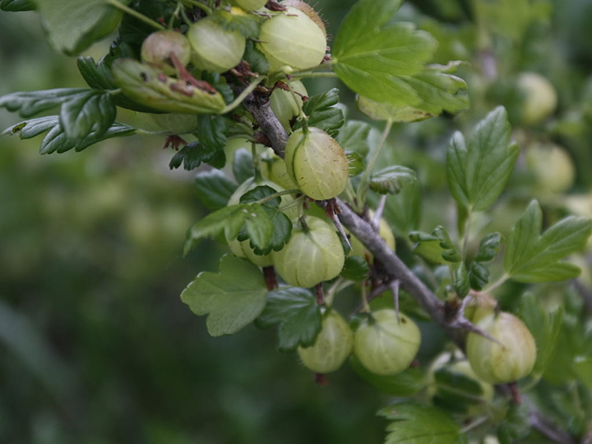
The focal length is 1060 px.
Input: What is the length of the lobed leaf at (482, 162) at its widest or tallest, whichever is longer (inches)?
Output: 1.0 in
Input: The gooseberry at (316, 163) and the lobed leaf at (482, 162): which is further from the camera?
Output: The lobed leaf
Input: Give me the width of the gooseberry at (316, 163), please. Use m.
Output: 0.013 m
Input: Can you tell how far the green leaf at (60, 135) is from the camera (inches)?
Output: 9.2 in
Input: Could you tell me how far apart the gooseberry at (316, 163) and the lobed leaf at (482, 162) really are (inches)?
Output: 2.2 in
